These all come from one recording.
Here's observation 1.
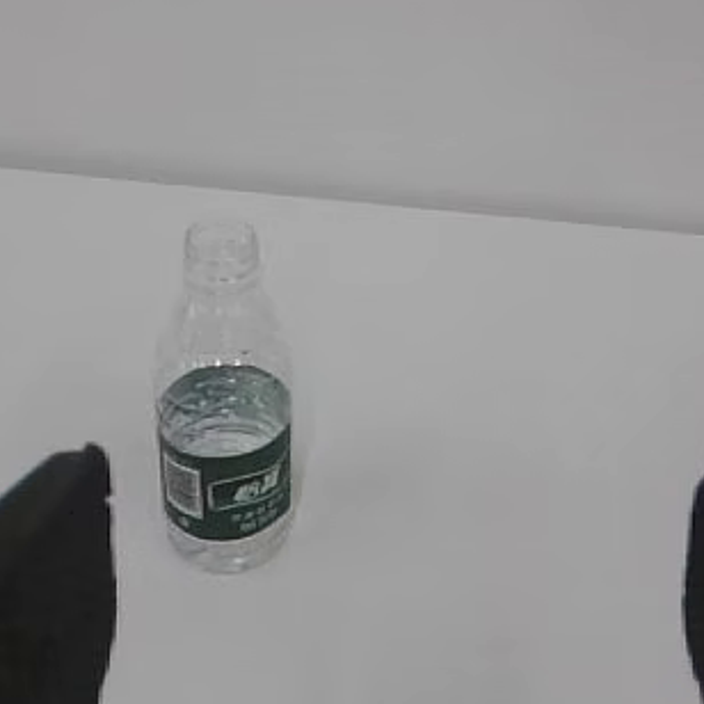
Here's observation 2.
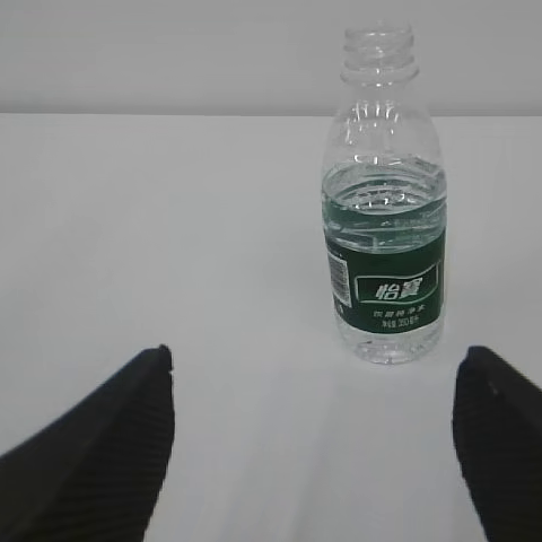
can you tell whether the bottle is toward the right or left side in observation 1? Left.
